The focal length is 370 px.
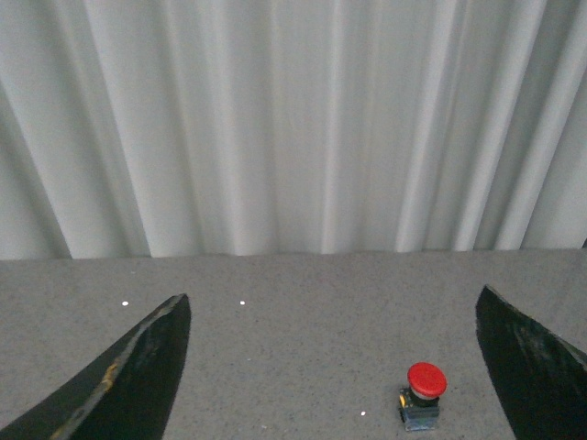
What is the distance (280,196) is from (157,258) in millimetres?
264

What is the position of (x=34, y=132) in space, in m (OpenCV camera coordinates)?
(-0.395, -0.142, 0.553)

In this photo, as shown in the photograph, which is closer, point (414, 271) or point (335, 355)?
point (335, 355)

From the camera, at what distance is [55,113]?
1.810 feet

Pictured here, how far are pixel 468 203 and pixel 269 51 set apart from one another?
41.5cm

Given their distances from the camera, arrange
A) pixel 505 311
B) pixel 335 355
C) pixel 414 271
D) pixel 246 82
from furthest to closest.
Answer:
1. pixel 414 271
2. pixel 246 82
3. pixel 335 355
4. pixel 505 311

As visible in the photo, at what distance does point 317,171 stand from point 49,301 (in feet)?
1.60

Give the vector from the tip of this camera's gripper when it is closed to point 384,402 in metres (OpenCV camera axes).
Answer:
(0.099, 0.188, 0.328)

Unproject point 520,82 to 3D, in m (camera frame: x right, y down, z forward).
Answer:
(0.333, -0.209, 0.532)

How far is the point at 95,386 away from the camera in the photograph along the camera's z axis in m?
0.07

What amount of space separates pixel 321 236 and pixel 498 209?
32.5 cm

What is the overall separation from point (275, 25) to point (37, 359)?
0.56 m

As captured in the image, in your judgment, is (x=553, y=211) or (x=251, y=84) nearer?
(x=251, y=84)

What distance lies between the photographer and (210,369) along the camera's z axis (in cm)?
47.3

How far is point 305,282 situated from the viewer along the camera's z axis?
0.62 metres

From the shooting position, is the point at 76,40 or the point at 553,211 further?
the point at 553,211

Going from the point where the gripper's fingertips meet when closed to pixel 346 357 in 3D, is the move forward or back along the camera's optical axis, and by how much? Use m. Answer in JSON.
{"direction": "forward", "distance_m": 0.387}

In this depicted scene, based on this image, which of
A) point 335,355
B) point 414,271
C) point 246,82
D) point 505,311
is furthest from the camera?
point 414,271

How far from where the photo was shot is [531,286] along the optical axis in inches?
23.80

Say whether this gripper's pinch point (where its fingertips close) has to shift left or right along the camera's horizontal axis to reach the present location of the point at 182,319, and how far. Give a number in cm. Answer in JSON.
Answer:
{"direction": "left", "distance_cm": 3.7}

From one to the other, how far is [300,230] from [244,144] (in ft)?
0.62

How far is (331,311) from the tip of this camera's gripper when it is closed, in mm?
480

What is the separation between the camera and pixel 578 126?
1.887ft

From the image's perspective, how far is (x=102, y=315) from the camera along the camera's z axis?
0.56 metres

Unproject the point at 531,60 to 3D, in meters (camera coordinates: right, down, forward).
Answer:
(0.354, -0.245, 0.539)

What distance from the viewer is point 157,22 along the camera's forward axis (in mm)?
502

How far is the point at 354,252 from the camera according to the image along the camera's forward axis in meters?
0.69
